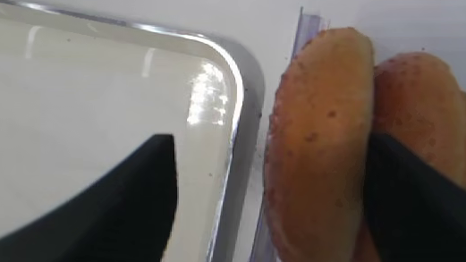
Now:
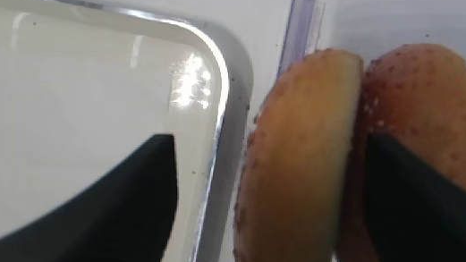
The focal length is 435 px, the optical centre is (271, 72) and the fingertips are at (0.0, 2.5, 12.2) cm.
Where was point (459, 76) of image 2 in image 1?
[440, 77]
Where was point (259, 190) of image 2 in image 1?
[284, 170]
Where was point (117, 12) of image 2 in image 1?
[133, 27]
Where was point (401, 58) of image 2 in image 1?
[393, 64]
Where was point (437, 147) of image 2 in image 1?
[418, 135]
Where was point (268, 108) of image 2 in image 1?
[285, 92]
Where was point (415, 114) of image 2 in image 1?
[400, 108]
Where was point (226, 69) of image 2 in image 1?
[241, 79]
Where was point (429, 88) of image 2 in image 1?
[413, 87]
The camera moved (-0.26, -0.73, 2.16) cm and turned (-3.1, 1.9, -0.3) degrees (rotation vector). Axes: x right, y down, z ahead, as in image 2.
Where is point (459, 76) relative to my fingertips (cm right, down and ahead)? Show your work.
Match in image 1: (440, 77)
Lens distortion: small
With the camera's turn undone = (440, 77) rotated by (3.1, -1.9, 0.3) degrees = (424, 54)
Shift in x = 424 - 459 = -35 px
Pixels from centre = 424 - 271 = 153 px
Depth = (focal length · move right - pixels from centre · move ahead) / shift = (435 · (-0.26) - 153 · 2.16) / (-35) = (-113.1 - 330.48) / (-35) = -443.58 / (-35) = 12.7 cm
Right of the camera = (x - centre x) · depth / focal length = (459 - 271) · 12.7 / 435 = 5.5 cm
Down from the camera = (y - centre y) · depth / focal length = (76 - 72) · 12.7 / 435 = 0.1 cm
Offset = (right, down, depth) - fingertips = (5.5, 0.1, 12.7) - (0.0, 2.5, 12.2) = (5.5, -2.4, 0.5) cm
Is that point where the fingertips would close? no
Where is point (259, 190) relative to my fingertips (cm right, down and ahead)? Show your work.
Match in image 1: (284, 170)
Lens distortion: small
With the camera's turn undone = (284, 170) rotated by (3.1, -1.9, 0.3) degrees = (269, 146)
Shift in y = 146 - 190 = -44 px
Pixels from centre = 146 - 72 = 74 px
Depth = (focal length · move down - pixels from centre · move ahead) / shift = (435 · (-0.73) - 74 · 2.16) / (-44) = (-317.55 - 159.84) / (-44) = -477.39 / (-44) = 10.8 cm
Right of the camera = (x - centre x) · depth / focal length = (259 - 271) · 10.8 / 435 = -0.3 cm
Down from the camera = (y - centre y) · depth / focal length = (190 - 72) · 10.8 / 435 = 2.9 cm
Offset = (right, down, depth) - fingertips = (-0.3, 2.9, 10.8) - (0.0, 2.5, 12.2) = (-0.3, 0.4, -1.4) cm
Is that point where the fingertips would close? yes
